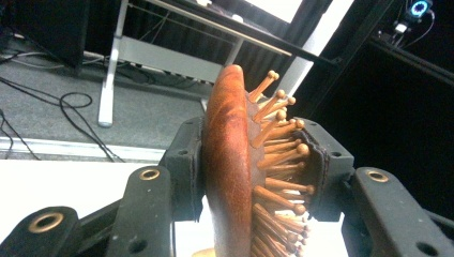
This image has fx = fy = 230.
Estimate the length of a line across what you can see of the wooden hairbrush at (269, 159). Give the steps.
True size ≈ 3.9 cm
Opposite edges: (203, 167), (308, 155)
Size in pixels = sqrt((308 - 203)^2 + (167 - 155)^2) = 106 px
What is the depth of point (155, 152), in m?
1.319
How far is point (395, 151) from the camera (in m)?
1.039
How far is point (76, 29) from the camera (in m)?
1.308
